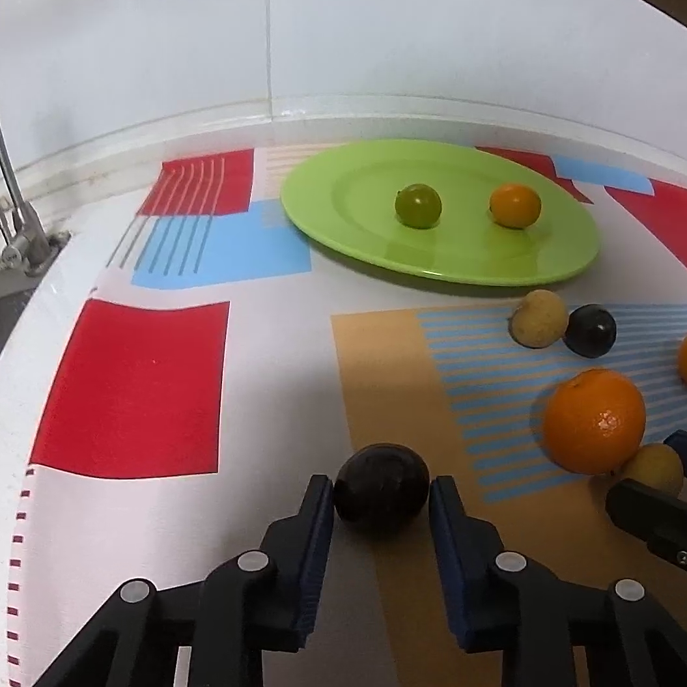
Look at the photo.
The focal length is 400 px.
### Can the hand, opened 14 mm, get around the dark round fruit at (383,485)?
No

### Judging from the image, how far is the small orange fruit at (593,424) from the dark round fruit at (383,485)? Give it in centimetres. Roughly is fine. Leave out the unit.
7

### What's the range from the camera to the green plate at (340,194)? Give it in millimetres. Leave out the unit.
249

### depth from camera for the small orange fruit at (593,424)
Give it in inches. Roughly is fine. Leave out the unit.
5

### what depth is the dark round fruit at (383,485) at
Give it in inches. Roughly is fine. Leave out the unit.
4

